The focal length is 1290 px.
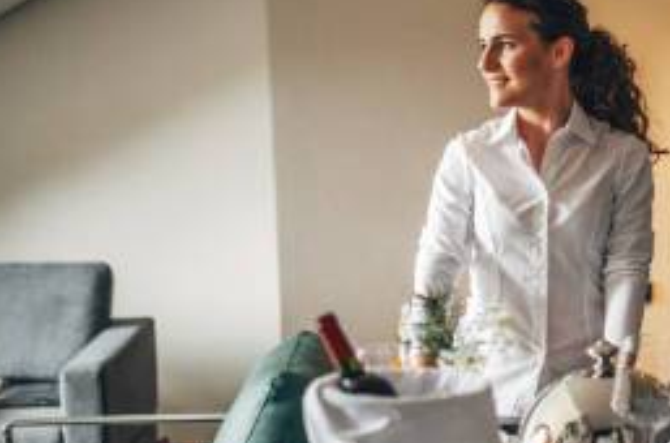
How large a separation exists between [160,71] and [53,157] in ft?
2.01

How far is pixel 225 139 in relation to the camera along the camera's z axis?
601 cm

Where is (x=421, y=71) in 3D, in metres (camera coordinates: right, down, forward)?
(0.40, -0.69, 6.03)

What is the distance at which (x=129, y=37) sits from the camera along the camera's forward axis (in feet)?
19.5

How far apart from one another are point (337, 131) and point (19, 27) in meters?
1.45

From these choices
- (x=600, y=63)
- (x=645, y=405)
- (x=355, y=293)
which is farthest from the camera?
(x=355, y=293)

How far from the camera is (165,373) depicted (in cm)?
606

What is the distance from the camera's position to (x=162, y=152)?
6.00m

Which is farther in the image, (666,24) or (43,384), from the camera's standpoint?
(666,24)

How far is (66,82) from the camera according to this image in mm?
5958

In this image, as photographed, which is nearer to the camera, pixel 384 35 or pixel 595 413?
pixel 595 413

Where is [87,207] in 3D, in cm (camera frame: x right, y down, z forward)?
(-110, -6, 601)

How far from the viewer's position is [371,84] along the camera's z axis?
19.7 feet

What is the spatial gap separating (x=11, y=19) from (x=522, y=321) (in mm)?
3931

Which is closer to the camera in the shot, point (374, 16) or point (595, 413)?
point (595, 413)

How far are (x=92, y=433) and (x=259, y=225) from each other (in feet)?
5.51

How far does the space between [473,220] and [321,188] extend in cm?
335

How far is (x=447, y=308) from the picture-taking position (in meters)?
2.16

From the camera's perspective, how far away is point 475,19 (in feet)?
19.7

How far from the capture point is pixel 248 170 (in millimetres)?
6009

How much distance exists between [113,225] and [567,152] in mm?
3698

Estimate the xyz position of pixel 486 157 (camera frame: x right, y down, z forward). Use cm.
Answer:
(31, -13, 267)

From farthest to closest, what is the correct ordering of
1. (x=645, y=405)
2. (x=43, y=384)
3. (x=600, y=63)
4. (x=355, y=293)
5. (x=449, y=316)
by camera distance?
(x=355, y=293), (x=43, y=384), (x=600, y=63), (x=449, y=316), (x=645, y=405)
